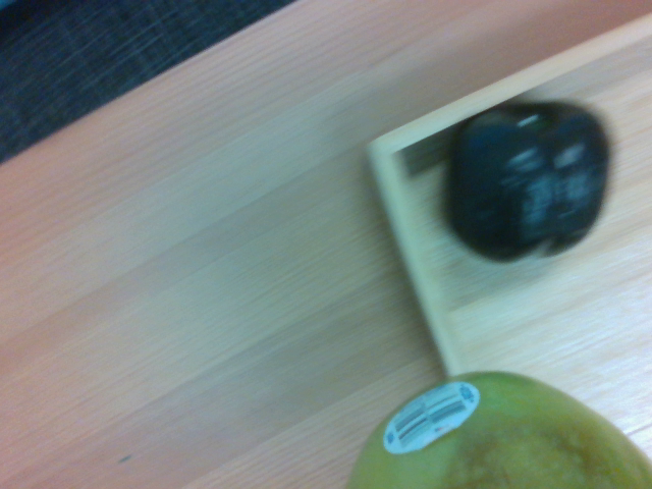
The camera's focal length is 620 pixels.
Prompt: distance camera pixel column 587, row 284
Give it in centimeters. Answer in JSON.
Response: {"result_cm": 27.2}

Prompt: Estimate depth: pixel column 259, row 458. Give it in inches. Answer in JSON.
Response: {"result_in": 11.4}

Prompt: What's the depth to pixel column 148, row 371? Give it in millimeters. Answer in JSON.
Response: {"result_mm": 281}

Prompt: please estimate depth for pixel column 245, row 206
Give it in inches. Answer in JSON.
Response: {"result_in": 10.7}

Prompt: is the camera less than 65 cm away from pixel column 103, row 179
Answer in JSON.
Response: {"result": true}

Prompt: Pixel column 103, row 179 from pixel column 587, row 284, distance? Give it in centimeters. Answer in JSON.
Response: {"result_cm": 21.5}

